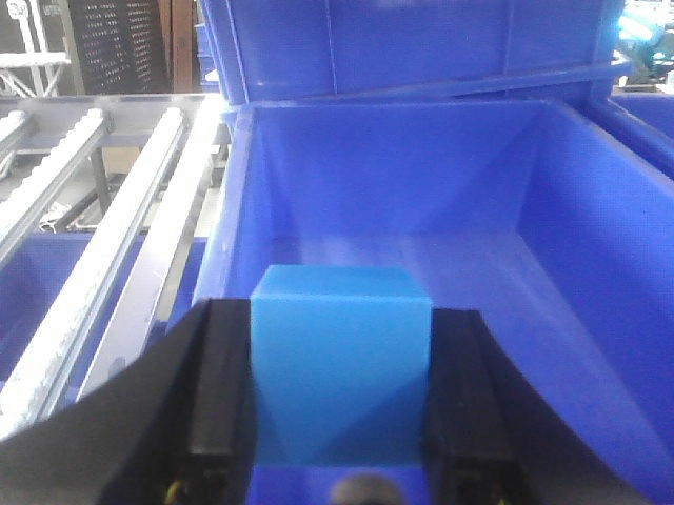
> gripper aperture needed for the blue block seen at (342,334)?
3.3 cm
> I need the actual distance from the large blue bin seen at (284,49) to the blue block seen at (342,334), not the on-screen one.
51.6 cm
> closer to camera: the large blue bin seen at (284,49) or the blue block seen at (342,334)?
The blue block
